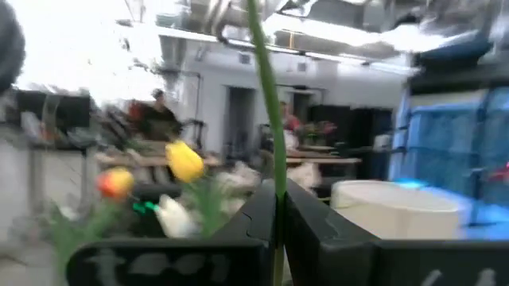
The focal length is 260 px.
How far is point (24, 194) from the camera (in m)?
2.73
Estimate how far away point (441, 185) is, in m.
4.07
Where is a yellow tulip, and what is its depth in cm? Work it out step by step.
Location: (186, 164)
Edges: (175, 141), (194, 179)
Span in pixels = √((194 − 175)² + (179 − 141)²) = 42 px
Real span ≈ 5.0 cm
Depth = focal length × real span ÷ span in pixels = 260 × 5.0 ÷ 42 = 31.0 cm
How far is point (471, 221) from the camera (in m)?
3.60
